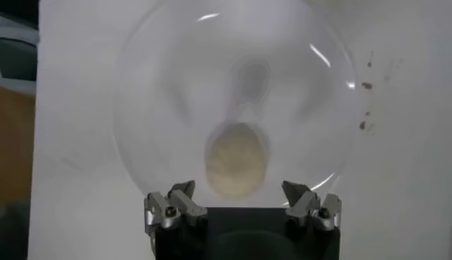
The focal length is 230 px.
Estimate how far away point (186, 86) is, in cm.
30.1
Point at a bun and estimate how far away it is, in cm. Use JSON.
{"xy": [235, 159], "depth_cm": 31.3}
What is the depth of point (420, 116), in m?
0.326
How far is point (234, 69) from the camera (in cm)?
30.4
